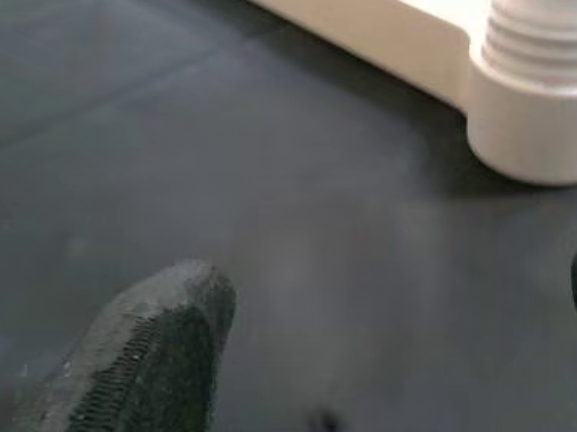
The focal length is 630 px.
Operator: How far into the scene is the surface at (459, 386), counting from the camera (centimetres)? Return JSON.
Robot: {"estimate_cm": 13.4}
Operator: How far away does the surface at (333, 288) sit from the point where this was shot (centimetres)? Return JSON.
Robot: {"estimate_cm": 16.3}
Operator: Find which of the surface at (56, 97) and the surface at (8, 308) lies farther from the camera. Return JSON.
Robot: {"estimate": "surface at (56, 97)"}
Operator: distance camera the surface at (306, 260)
Measure in centimetres. Return JSON.
Robot: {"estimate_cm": 17.2}
Operator: Depth reading at the surface at (33, 312) (centimetres)? Return JSON.
Robot: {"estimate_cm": 16.8}
Operator: Estimate the camera's range to the surface at (137, 259). Measure in centimetres. Return JSON.
Robot: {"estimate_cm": 17.9}
Operator: If you stretched a string from the surface at (56, 97) straight to the surface at (33, 312), how long would it be (centimetres)? Return JSON.
Robot: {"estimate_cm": 11.7}
